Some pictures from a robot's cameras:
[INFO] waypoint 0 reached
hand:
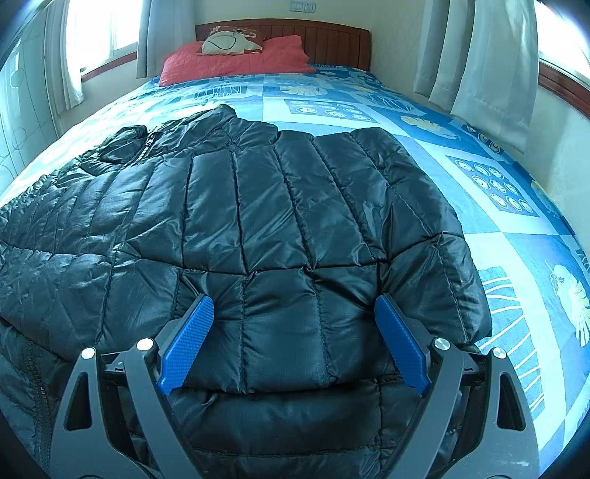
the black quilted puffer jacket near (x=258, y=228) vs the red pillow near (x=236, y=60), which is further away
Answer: The red pillow.
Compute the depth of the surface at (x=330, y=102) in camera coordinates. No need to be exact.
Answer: 44 centimetres.
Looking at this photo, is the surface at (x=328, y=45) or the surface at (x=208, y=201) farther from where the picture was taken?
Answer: The surface at (x=328, y=45).
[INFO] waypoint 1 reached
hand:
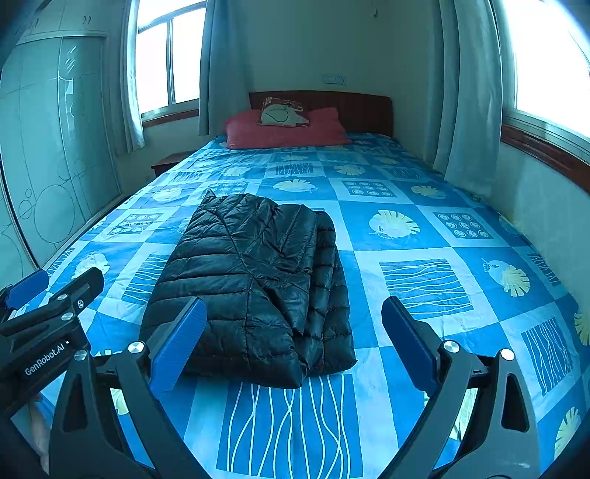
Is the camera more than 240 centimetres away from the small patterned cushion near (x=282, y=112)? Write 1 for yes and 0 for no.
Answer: 0
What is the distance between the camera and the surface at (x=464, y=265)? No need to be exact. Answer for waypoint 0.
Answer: 10 centimetres.
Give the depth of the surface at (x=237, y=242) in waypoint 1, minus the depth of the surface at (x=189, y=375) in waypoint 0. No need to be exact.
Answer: 24 centimetres.
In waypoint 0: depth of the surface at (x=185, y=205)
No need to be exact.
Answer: 15 centimetres.
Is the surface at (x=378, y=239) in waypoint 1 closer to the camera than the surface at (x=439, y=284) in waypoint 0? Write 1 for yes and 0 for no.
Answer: 0
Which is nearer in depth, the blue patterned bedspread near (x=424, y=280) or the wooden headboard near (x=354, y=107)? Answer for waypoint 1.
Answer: The blue patterned bedspread.
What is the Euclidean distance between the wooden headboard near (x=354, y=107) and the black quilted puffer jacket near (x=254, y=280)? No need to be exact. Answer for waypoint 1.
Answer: 179 centimetres.
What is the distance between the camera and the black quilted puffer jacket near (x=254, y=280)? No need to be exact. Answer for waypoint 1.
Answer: 26 centimetres.
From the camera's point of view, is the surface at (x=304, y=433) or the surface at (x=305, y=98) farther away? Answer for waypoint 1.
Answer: The surface at (x=305, y=98).
